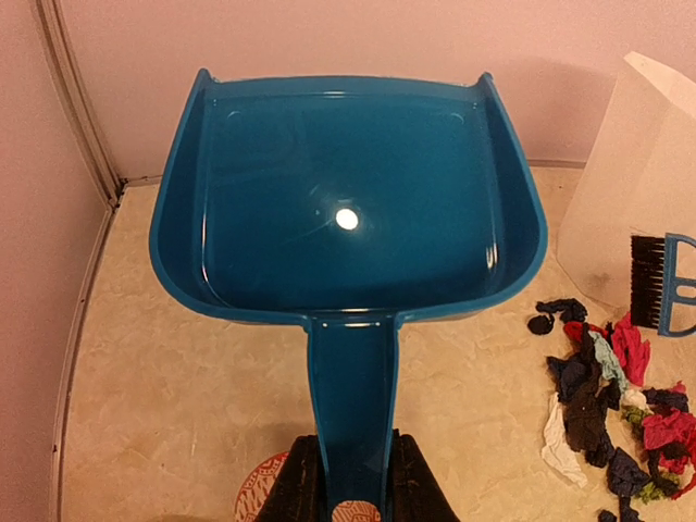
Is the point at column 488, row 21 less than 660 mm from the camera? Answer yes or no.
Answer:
yes
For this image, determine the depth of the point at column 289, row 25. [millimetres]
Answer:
425 mm, roughly.
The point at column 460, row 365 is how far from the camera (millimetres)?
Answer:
It's 392 mm away.
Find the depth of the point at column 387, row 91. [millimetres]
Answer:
142 mm from the camera.
